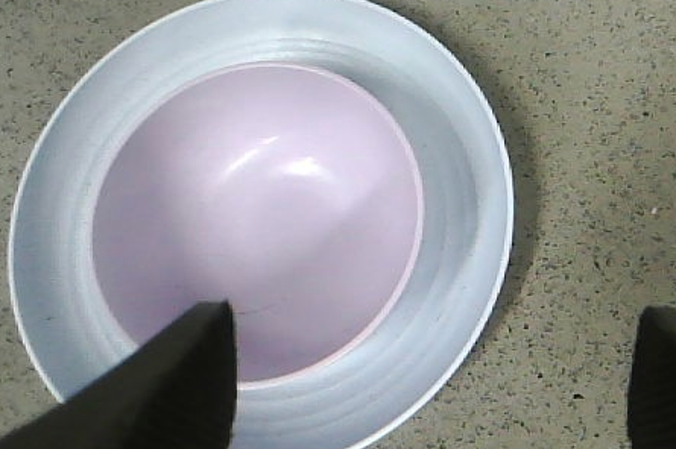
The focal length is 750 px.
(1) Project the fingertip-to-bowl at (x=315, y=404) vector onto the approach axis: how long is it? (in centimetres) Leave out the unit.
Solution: 16.1
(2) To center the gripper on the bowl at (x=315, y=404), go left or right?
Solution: left
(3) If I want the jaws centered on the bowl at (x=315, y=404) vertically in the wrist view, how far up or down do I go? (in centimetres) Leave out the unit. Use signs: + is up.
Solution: -13.7
